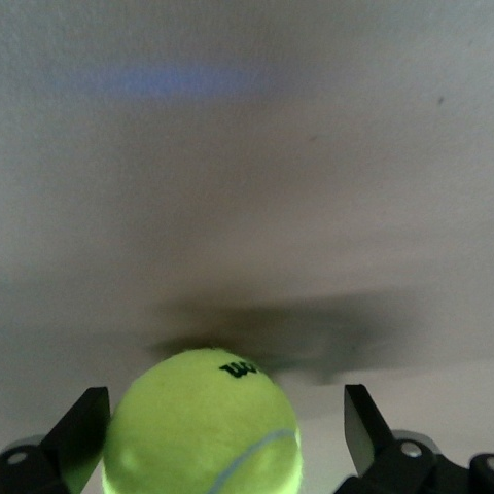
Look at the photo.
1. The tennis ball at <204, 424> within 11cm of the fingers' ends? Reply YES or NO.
YES.
